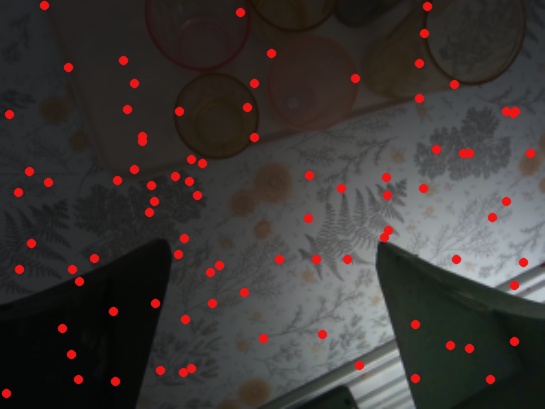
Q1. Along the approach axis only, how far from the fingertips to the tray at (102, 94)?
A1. 9.0 inches or so.

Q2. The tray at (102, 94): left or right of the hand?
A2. The answer is left.

